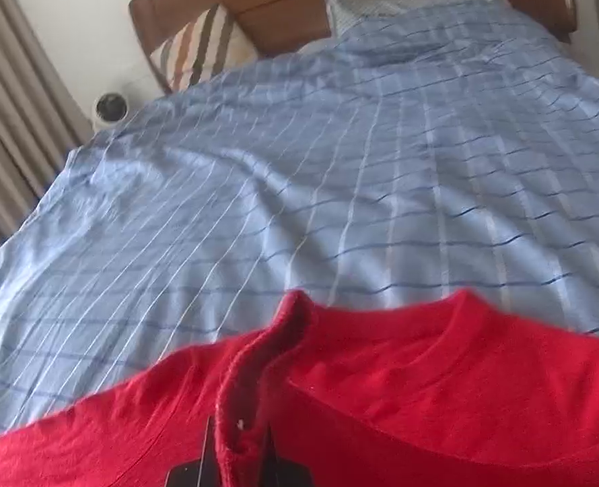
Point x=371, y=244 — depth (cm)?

38.7

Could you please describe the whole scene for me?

The photo shows a bedroom with a bed covered in light blue checked bedding, and a red garment lies at the near end. Pillows rest against a wooden headboard at the far end, and a curtain hangs on the left. Dark gripper parts can be seen at the bottom edge, by a raised fold of the red fabric.

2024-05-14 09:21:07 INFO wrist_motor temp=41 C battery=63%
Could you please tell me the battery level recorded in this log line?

63%

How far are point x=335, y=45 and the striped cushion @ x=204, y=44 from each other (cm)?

58.8

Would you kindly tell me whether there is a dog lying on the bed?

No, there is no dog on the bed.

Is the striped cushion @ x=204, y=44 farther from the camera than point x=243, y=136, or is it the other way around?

striped cushion @ x=204, y=44

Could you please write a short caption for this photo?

A robot gripper handles a red garment on a neatly covered bed.

